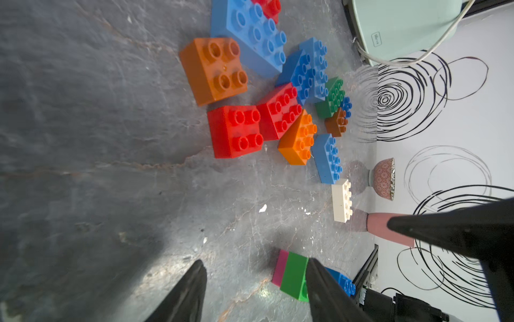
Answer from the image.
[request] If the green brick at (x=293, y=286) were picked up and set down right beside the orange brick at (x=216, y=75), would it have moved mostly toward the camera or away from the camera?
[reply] Toward the camera
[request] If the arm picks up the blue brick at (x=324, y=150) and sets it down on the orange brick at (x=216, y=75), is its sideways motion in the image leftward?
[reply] Yes
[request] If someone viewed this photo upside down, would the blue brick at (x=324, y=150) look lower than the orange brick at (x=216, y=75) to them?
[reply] No
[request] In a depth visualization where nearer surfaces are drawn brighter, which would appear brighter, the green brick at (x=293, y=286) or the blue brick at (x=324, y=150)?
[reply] The green brick
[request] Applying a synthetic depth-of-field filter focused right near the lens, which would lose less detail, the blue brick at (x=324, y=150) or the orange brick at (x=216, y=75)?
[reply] The orange brick
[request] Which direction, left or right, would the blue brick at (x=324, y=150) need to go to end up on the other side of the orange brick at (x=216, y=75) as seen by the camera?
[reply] Left
